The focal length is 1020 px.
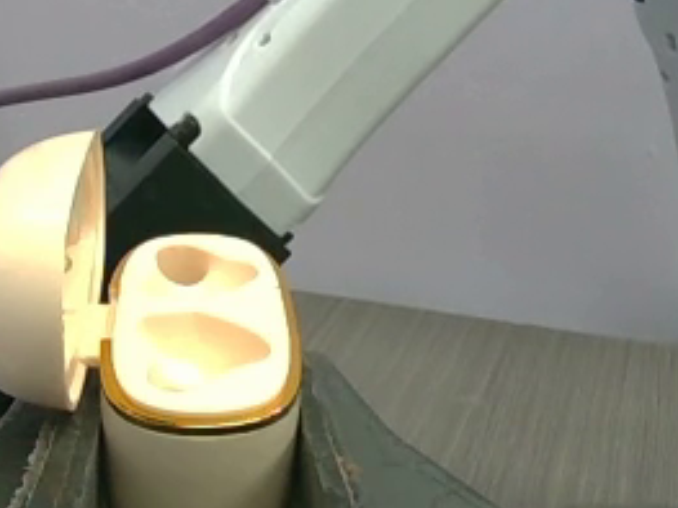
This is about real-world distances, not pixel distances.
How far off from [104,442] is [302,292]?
2.558ft

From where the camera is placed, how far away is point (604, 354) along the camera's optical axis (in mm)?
790

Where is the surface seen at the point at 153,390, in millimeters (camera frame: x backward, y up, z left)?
(-107, -15, 20)

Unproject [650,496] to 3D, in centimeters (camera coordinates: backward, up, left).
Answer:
(-62.9, -14.5, -18.4)

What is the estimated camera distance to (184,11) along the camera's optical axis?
88.0 centimetres

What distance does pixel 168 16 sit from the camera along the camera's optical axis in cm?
88.6

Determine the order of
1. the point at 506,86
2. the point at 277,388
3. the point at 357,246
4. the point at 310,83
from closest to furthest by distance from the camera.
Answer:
the point at 277,388
the point at 310,83
the point at 506,86
the point at 357,246

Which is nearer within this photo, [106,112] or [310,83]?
[310,83]

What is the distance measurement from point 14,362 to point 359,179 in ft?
2.542

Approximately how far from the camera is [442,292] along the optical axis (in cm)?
88.7

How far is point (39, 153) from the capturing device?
11.5cm

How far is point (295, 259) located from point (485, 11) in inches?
23.50

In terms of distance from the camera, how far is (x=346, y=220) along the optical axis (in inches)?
35.12

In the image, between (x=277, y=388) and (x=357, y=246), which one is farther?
(x=357, y=246)

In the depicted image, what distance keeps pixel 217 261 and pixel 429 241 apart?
0.750 metres

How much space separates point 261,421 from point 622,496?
565mm

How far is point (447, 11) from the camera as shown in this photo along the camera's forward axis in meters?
0.333

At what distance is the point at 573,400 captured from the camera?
0.728m

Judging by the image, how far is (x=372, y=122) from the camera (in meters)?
0.337

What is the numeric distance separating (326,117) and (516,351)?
19.63 inches

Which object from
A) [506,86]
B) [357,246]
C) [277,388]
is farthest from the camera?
[357,246]

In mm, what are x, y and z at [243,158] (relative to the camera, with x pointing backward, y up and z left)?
(-320, 30, 31)

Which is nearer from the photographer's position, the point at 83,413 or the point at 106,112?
the point at 83,413
